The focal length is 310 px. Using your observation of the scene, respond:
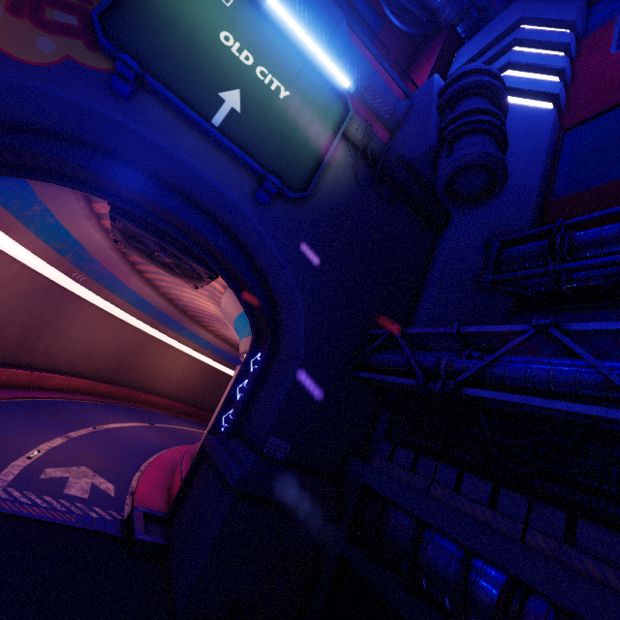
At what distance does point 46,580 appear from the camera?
8.16 m

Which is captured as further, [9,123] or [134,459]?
[134,459]

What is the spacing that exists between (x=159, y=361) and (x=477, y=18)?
49173mm

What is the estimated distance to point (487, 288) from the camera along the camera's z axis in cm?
1392

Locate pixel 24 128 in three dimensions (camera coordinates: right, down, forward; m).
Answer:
(-9.19, -5.85, 9.98)

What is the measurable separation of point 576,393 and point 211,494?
11.1m

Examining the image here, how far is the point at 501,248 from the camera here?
49.4ft

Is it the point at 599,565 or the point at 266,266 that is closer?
the point at 599,565

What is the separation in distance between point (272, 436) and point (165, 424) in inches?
1064

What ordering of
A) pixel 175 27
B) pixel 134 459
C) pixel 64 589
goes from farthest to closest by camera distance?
1. pixel 134 459
2. pixel 175 27
3. pixel 64 589

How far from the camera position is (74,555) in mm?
9422

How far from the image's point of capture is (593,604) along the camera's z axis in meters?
5.78

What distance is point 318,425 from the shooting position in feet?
39.0

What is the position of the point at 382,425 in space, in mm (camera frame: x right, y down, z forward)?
(3023, 4849, 12984)

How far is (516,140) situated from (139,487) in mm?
27352

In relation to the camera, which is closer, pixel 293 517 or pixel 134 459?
pixel 293 517

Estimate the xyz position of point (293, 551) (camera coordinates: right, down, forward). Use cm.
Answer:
(-57, 819, 1051)

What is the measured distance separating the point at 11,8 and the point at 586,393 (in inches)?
663

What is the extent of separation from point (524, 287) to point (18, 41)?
18.9 meters

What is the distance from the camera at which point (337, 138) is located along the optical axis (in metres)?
12.4

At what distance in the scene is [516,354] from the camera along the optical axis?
41.7ft

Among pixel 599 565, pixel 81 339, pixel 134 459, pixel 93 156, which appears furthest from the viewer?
pixel 81 339

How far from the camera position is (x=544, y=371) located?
7203mm
